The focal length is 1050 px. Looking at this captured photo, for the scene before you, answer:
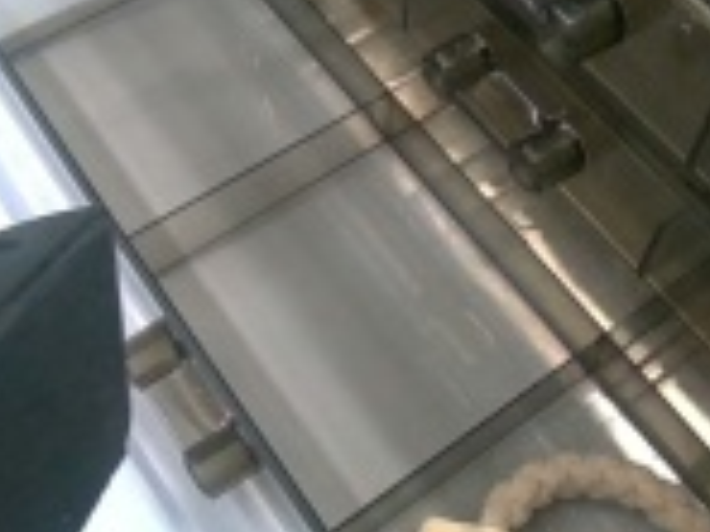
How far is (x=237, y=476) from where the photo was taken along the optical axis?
7.49 inches

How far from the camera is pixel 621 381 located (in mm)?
209

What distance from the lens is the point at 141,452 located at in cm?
20.9

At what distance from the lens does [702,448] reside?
20.1cm

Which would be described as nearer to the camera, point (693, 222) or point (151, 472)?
point (693, 222)

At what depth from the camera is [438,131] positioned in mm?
231

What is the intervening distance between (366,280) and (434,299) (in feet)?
0.049

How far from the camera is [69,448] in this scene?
8.7 centimetres

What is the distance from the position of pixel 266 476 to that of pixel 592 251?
7.6 cm

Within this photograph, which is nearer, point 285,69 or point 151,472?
point 151,472

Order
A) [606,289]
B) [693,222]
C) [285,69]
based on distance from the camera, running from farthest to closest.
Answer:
1. [285,69]
2. [606,289]
3. [693,222]

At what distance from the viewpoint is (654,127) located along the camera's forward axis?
158 millimetres

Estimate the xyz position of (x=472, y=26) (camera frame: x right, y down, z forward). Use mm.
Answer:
(22, -44, 188)

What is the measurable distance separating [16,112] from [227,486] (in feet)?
0.365

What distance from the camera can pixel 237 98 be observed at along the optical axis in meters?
0.250

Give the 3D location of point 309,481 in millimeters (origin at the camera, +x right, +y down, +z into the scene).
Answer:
(-8, 41, 205)

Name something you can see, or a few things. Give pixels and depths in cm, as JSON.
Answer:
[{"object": "open bottom drawer", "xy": [218, 218], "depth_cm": 23.3}]
